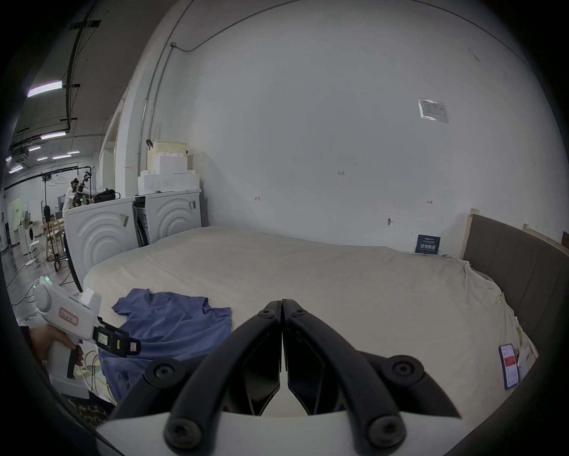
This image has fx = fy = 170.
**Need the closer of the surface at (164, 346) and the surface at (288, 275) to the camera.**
surface at (164, 346)

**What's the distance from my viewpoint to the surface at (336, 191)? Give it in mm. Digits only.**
1056

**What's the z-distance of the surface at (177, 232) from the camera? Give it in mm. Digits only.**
1263

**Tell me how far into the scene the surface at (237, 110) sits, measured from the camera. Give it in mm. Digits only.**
1234

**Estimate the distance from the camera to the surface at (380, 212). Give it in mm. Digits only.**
959

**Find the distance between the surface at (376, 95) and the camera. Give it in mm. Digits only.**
773

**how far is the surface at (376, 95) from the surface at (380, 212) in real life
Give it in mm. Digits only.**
797

